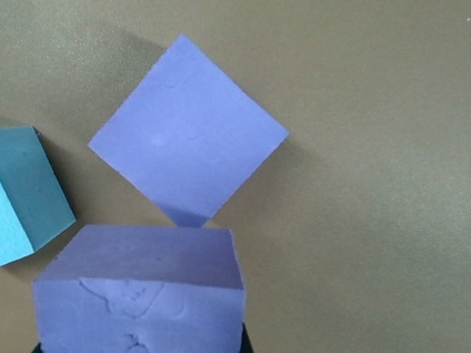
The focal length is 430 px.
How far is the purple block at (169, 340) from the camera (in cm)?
12.4
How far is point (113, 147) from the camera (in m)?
0.18
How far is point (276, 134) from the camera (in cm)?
17.5
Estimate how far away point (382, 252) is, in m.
0.24
